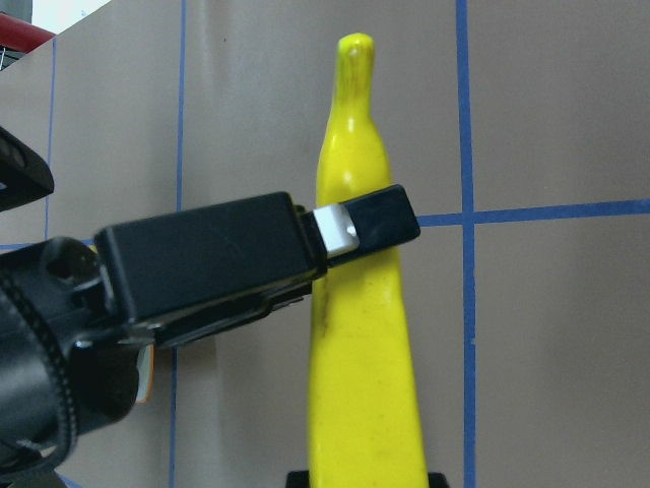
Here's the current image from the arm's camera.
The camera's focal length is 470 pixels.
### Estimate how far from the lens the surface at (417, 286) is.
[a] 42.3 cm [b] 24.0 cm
[a]

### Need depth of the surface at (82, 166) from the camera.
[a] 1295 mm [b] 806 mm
[b]

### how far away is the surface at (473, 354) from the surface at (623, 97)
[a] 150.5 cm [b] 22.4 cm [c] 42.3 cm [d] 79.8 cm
[b]

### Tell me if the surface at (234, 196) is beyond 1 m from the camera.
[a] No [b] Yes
[a]

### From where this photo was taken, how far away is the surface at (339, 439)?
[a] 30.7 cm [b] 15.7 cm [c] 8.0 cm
[b]

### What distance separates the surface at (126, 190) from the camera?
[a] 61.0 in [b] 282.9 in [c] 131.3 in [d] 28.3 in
[d]

